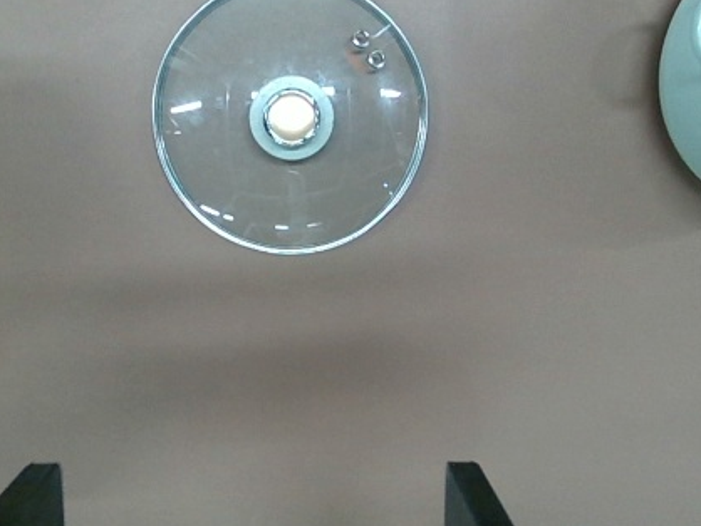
depth at the surface at (401,340): 61.3 cm
depth at the surface at (19,37): 52.1 cm
the surface at (17,377) camera range: 58.3 cm
the surface at (389,108) distance to camera: 56.8 cm
the surface at (651,111) depth estimate: 59.2 cm
